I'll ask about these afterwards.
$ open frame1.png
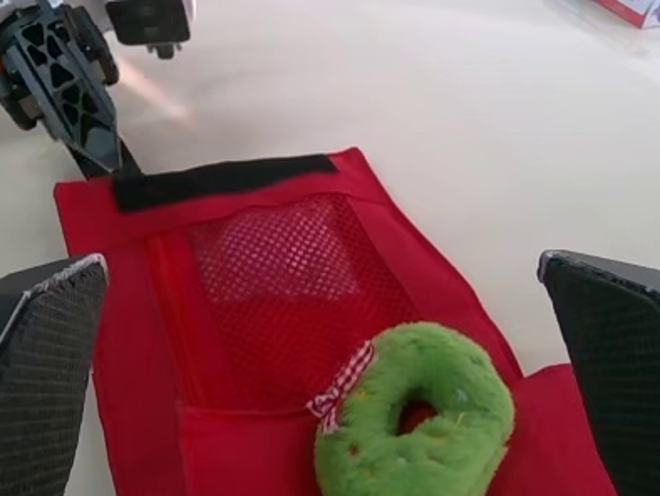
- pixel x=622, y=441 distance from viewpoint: 8.5 cm
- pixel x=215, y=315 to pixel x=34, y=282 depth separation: 21.2 cm
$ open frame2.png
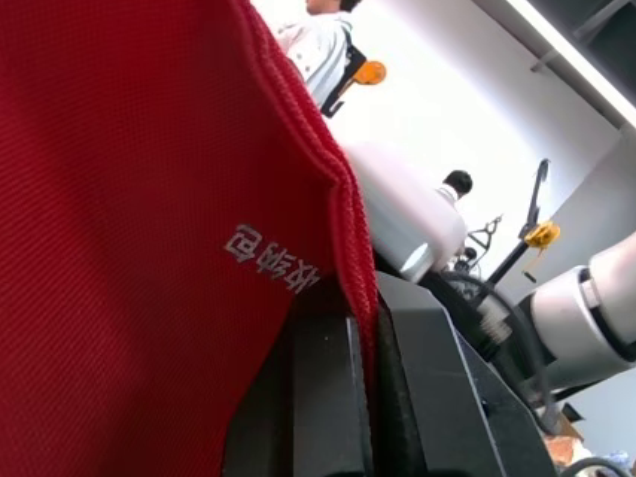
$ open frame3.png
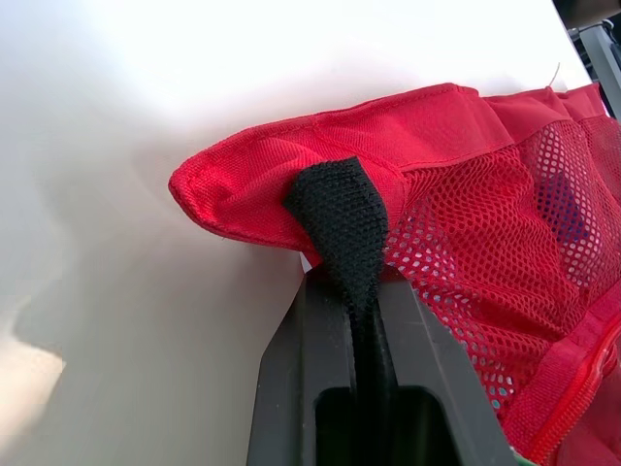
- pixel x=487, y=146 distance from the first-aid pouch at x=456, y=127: 1.7 cm
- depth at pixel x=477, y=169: 13.0 cm
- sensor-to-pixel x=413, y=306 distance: 6.8 cm
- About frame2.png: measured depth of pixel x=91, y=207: 9.8 cm
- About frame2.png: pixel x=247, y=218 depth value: 9.7 cm
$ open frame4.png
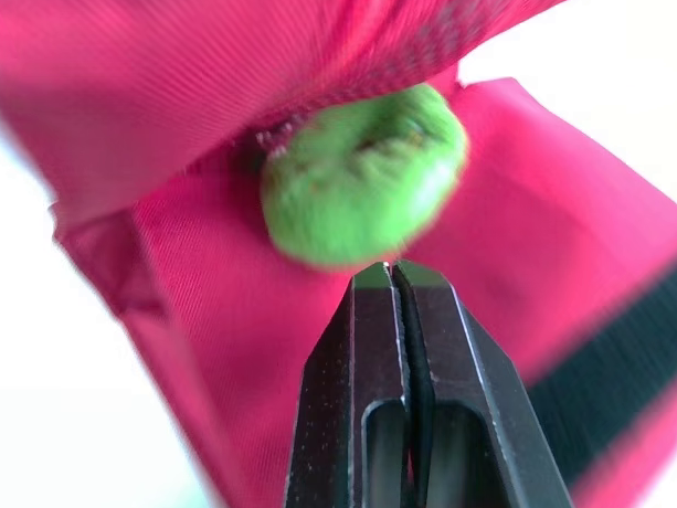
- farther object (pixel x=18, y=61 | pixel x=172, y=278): pixel x=172, y=278
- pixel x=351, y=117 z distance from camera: 12.2 cm
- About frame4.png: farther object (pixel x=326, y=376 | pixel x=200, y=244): pixel x=200, y=244
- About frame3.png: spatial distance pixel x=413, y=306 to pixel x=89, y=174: 7.6 cm
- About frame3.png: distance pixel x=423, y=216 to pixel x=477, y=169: 3.3 cm
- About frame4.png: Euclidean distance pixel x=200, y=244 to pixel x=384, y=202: 5.5 cm
